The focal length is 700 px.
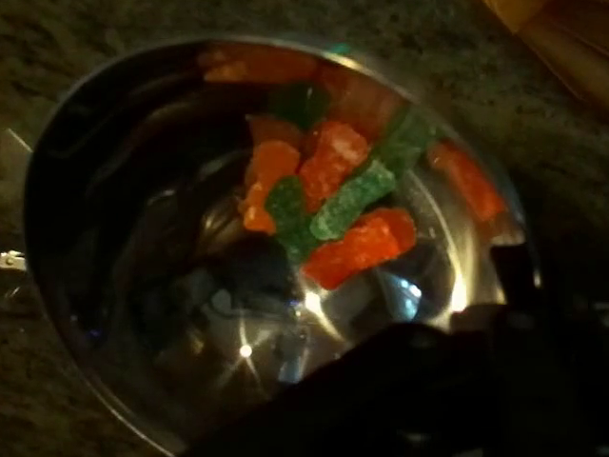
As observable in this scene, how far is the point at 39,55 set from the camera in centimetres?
36.2

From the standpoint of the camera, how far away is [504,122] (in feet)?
1.07

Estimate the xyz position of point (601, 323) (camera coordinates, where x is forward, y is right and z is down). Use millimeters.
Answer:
(124, 55, 18)

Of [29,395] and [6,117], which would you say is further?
[29,395]

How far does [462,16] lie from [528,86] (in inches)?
1.76

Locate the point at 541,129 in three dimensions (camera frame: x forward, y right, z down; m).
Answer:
(0.323, 0.114, -0.048)

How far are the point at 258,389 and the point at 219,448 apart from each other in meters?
0.14

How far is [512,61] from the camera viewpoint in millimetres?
315

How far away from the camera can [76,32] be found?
35.4cm

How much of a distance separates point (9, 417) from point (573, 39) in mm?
640

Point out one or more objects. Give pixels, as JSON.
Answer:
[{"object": "bowl", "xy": [435, 247]}]

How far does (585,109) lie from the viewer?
0.32 m

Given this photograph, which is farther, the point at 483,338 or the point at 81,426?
the point at 81,426

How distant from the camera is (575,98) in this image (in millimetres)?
316

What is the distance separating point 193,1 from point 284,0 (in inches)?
1.72

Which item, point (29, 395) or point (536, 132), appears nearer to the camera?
point (536, 132)

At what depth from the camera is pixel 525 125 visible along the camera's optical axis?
324mm

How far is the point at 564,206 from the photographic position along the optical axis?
0.33 meters
